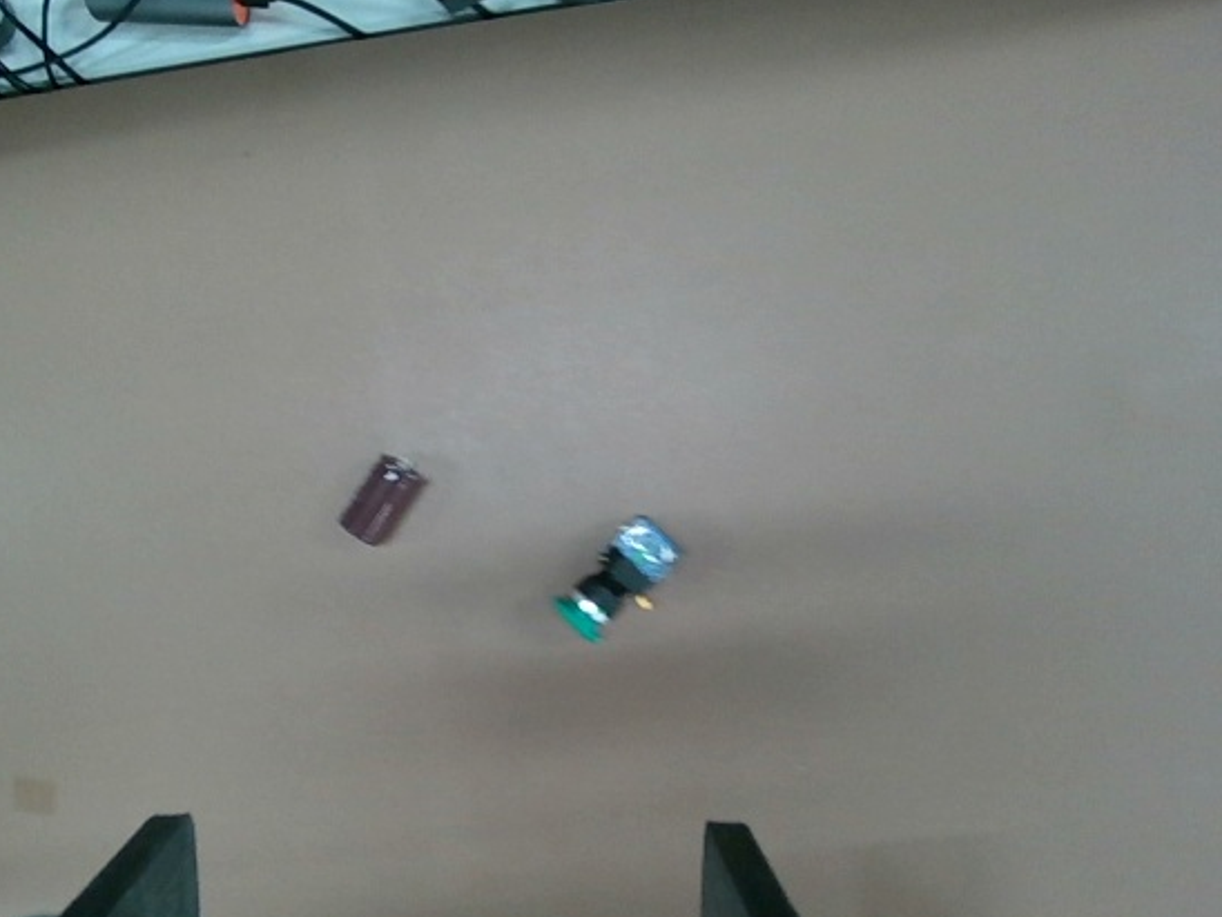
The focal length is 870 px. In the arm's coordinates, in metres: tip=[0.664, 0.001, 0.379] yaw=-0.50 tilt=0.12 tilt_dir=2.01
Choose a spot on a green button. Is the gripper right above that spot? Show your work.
Green button: at (609, 585)
Going straight down, the gripper lands at: (549, 592)
Offset right in the picture ≈ 0.037 m
Offset up in the picture ≈ 0.007 m
Picture right, in the arm's axes = (cos(yaw), sin(yaw)) = (cos(-0.50), sin(-0.50)) = (0.878, -0.479)
Picture up, in the arm's axes = (-sin(yaw), cos(yaw)) = (0.479, 0.878)
Move = offset right · picture right + offset up · picture up = 0.037 · (0.878, -0.479) + 0.007 · (0.479, 0.878) = (0.036, -0.012) m
Goal = tip + move = (0.664, 0.001) + (0.036, -0.012) = (0.700, -0.011) m
Length of the move = √(0.036² + (-0.012)²) = 0.038 m
Lined up (within 0.02 m)? 0.038 ≥ 0.02, so no
